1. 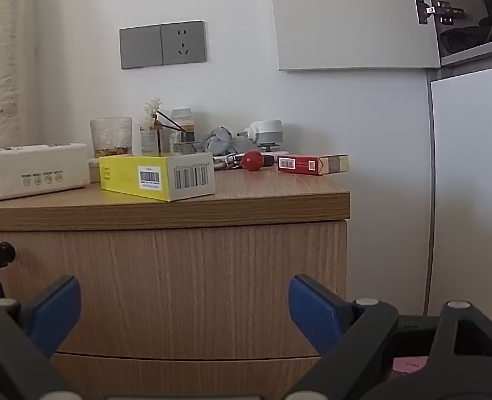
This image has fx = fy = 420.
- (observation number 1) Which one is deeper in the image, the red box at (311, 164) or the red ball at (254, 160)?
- The red ball sits farther back.
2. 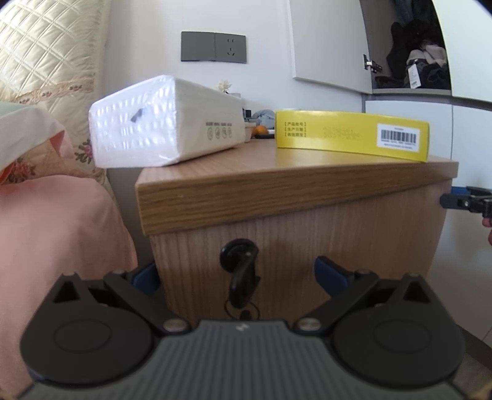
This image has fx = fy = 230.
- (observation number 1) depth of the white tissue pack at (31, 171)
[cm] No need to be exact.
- 45 cm from the camera.
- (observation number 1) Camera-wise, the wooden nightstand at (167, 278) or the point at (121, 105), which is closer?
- The wooden nightstand at (167, 278) sits closer.
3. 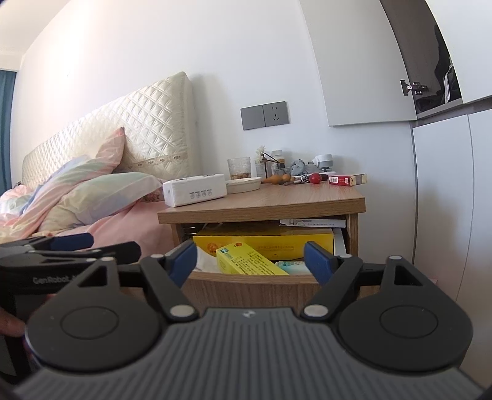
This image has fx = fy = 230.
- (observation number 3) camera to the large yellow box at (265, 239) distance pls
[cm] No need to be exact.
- I'd estimate 42 cm.
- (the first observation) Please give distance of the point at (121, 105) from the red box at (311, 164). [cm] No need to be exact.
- I get 47 cm.
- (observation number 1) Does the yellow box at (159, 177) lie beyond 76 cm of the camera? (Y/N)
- N
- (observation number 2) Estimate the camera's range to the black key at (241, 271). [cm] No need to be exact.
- 10 cm, roughly.
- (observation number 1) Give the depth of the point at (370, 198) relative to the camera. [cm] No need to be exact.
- Estimated at 86 cm.
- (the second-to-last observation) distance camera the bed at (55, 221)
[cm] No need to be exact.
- The camera is 15 cm from the bed at (55, 221).
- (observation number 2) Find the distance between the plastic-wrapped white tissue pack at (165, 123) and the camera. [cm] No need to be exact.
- Estimated at 12 cm.
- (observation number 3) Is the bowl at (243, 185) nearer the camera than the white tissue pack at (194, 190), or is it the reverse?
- Pretty sure it's the white tissue pack.
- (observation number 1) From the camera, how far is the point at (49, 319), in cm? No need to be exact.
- Maybe 10 cm.
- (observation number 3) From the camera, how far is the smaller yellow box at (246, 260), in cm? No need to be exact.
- Looks like 34 cm.
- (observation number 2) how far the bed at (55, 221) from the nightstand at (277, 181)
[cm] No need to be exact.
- Straight line: 19 cm.
